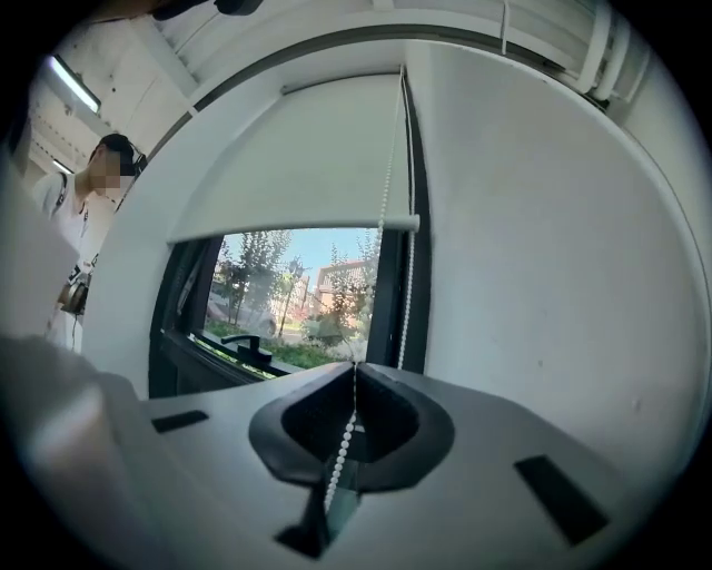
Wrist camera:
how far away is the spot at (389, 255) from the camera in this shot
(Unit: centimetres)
about 27.7 cm
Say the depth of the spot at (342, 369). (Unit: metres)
about 0.094 m
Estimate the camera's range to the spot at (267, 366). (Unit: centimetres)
about 36.2 cm
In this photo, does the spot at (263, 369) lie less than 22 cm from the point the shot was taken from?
nope
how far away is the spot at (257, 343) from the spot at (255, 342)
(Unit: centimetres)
about 0.7 cm
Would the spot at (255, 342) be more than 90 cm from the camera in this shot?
nope
